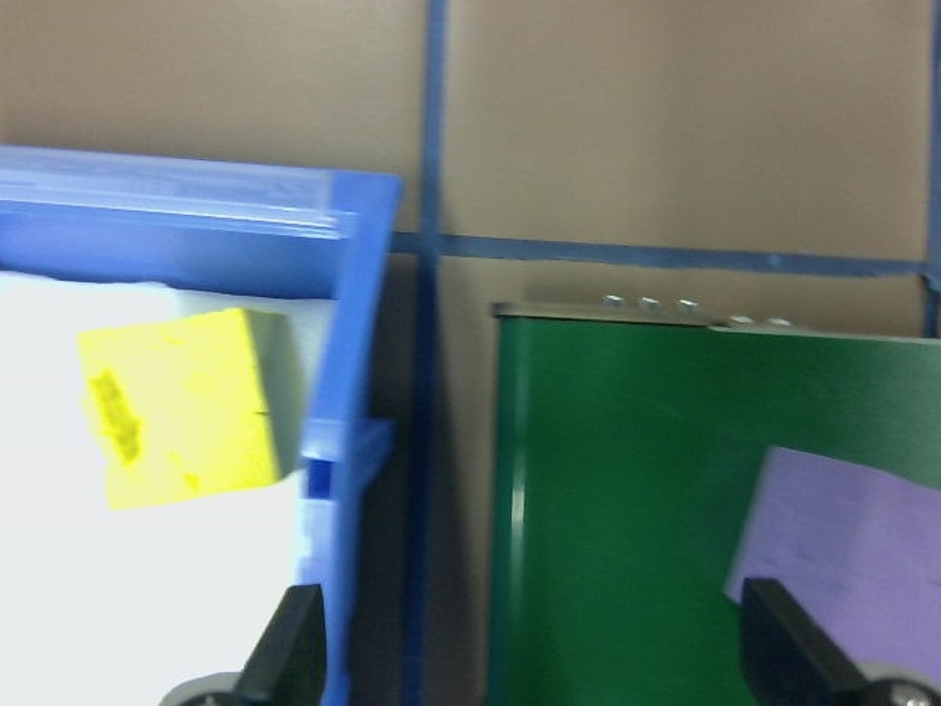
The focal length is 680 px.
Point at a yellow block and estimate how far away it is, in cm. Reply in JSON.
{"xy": [178, 408], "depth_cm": 22.8}
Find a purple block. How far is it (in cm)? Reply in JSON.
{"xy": [847, 533], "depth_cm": 25.2}
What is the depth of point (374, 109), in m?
0.324
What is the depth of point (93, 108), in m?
0.323
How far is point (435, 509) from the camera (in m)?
0.320
